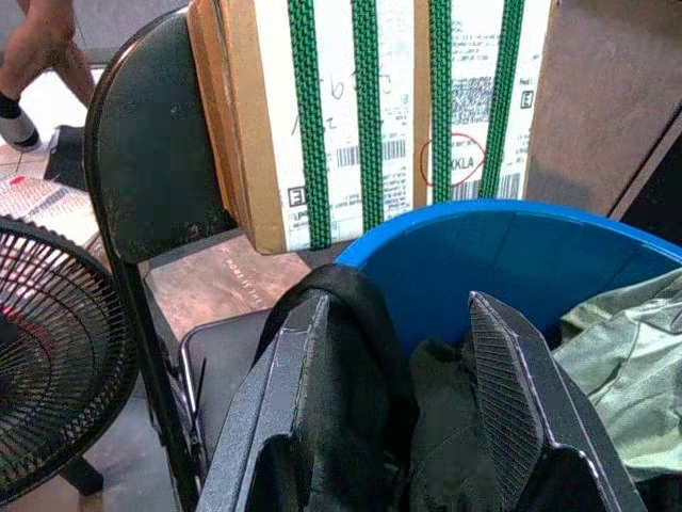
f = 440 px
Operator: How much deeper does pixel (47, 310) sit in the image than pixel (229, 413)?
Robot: ~36.8cm.
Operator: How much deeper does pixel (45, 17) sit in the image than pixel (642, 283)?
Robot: ~69.9cm.
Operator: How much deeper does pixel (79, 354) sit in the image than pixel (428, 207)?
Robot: ~19.9cm.
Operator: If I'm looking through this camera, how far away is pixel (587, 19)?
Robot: ~44.2cm.
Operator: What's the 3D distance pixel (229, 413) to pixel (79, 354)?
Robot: ~49.9cm.
